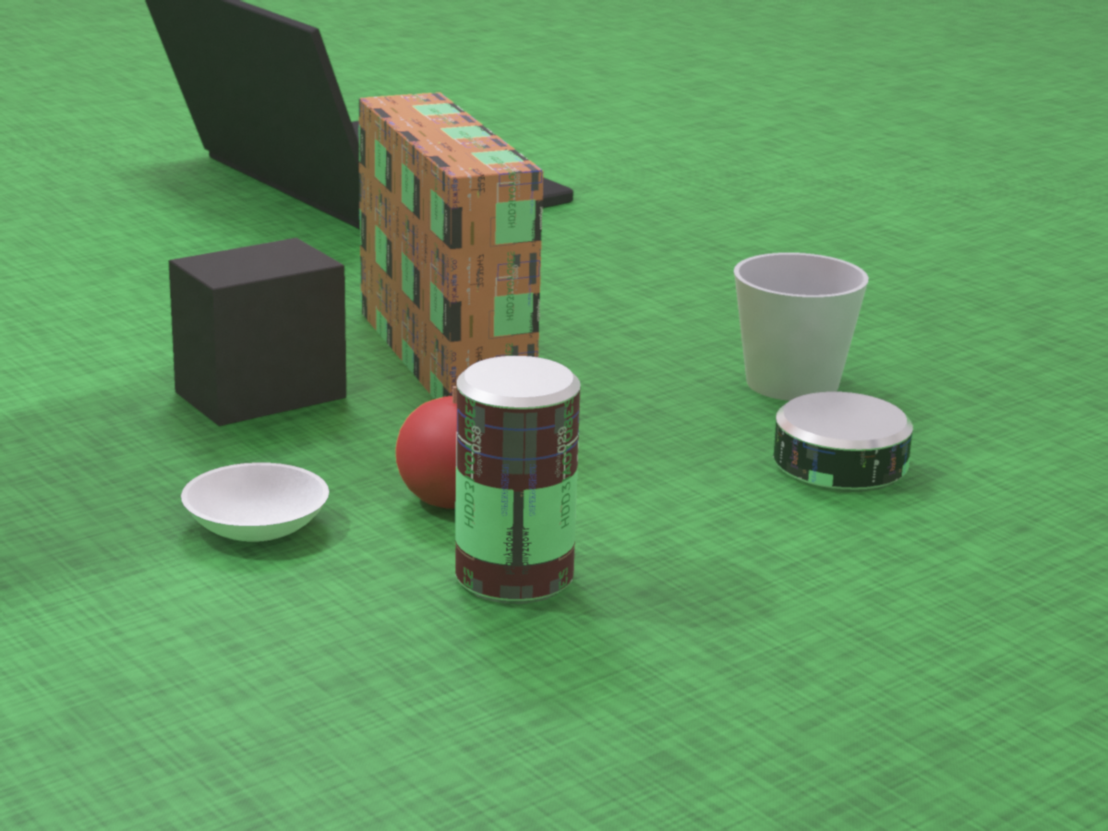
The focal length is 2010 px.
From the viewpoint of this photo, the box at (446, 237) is 1.29 meters away.
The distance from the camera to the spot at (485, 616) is 1.08 meters.
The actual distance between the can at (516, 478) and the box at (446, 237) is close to 0.27 meters.
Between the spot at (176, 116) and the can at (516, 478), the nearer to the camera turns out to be the can at (516, 478).
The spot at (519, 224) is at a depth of 1.29 meters.
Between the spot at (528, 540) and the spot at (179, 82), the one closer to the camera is the spot at (528, 540).
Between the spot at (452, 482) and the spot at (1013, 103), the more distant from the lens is the spot at (1013, 103).
